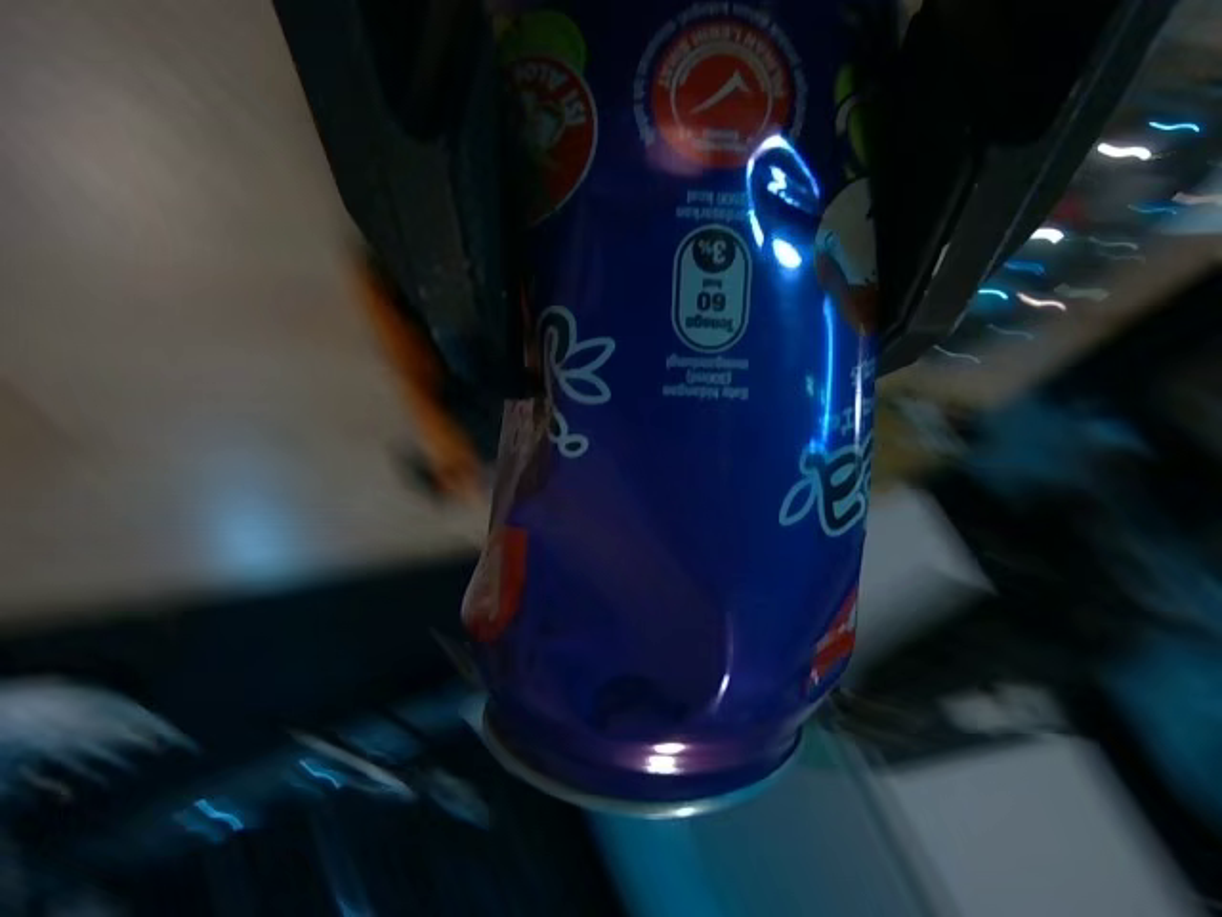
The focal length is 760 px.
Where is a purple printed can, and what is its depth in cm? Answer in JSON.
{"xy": [659, 610], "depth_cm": 7.9}
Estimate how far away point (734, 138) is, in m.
0.072
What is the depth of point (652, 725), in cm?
8.1
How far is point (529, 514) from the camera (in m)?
0.085
